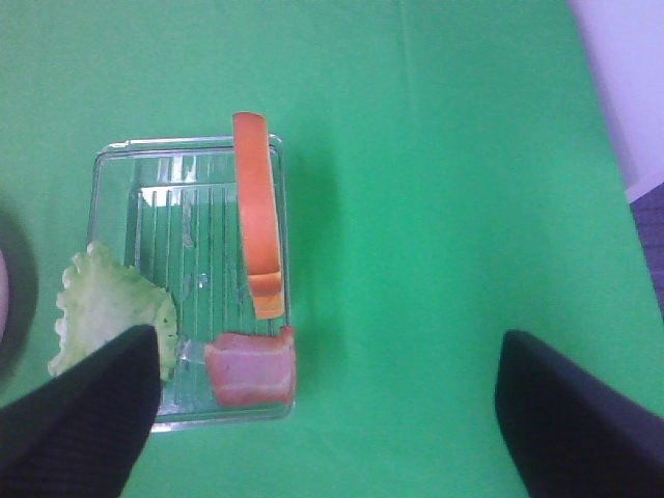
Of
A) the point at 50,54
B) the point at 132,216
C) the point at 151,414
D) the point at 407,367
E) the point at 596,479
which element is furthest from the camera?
the point at 50,54

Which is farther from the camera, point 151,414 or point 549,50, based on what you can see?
point 549,50

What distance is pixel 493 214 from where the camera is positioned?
41.5cm

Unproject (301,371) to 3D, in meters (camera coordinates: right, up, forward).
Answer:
(-0.022, -0.101, 0.373)

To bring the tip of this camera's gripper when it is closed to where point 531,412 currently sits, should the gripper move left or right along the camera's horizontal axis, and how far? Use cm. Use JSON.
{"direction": "right", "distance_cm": 4.0}

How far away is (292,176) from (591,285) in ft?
0.81

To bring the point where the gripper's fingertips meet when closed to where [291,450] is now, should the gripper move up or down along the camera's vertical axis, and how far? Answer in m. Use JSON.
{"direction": "down", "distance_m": 0.119}

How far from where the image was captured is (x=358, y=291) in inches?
15.44

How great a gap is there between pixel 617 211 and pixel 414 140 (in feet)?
0.56

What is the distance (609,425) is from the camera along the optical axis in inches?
3.20

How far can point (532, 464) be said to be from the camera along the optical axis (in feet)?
0.34

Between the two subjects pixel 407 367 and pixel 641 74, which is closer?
pixel 407 367

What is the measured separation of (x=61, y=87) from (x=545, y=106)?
0.41 metres

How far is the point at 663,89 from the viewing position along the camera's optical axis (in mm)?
407

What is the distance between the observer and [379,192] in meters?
0.42

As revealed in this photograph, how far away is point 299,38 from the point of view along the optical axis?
466 mm

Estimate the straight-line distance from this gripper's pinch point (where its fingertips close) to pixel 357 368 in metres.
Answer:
0.26

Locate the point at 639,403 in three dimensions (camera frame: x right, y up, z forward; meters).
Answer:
(0.218, -0.122, 0.372)

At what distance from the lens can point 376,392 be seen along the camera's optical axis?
0.37 m

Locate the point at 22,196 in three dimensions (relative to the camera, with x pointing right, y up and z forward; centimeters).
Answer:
(-24.1, 2.7, 40.8)

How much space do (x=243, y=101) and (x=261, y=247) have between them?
228 millimetres

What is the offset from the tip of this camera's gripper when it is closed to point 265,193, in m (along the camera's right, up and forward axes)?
(-0.033, 0.050, 0.131)

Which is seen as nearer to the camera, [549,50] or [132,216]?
[132,216]

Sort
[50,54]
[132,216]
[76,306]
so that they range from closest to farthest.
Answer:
1. [76,306]
2. [132,216]
3. [50,54]

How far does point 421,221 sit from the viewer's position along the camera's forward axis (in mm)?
412

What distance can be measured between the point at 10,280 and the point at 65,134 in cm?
12.4

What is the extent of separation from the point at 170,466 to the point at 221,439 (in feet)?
0.12
